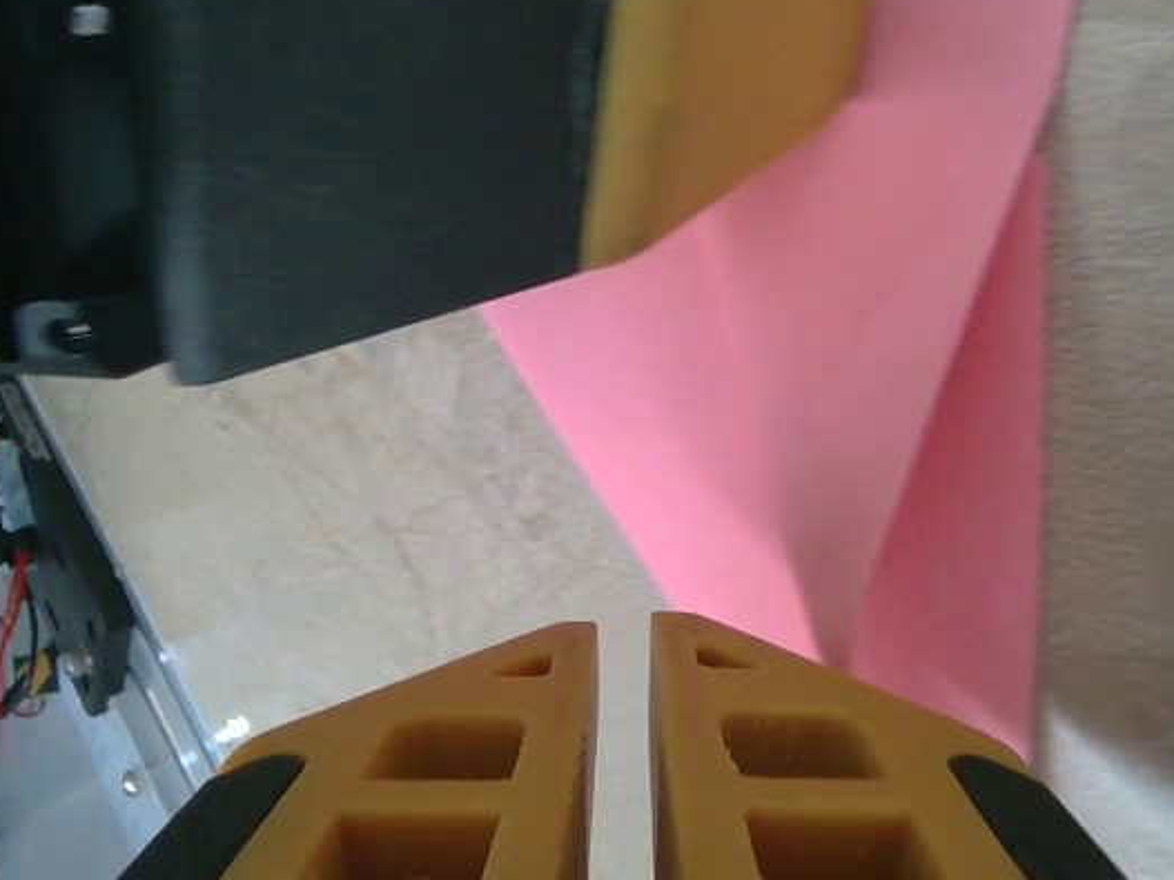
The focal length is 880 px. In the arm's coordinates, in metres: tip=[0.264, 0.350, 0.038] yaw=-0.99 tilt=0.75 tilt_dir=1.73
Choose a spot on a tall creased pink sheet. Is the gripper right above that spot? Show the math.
Tall creased pink sheet: at (796, 395)
Going straight down, the gripper lands at: (764, 571)
Error right in the picture: about 0.004 m
Error up in the picture: about 0.024 m
Picture right, in the arm's axes = (cos(yaw), sin(yaw)) = (cos(-0.99), sin(-0.99)) = (0.549, -0.836)
Picture up, in the arm's axes = (-sin(yaw), cos(yaw)) = (0.836, 0.549)
Move = error right * picture right + error up * picture up = 0.004 * (0.549, -0.836) + 0.024 * (0.836, 0.549) = (0.022, 0.010) m
Target = tip + move = (0.264, 0.350) + (0.022, 0.010) = (0.286, 0.360) m
Length of the move = sqrt(0.022^2 + 0.010^2) = 0.024 m
Lined up (within 0.02 m)? 0.024 >= 0.02, so no
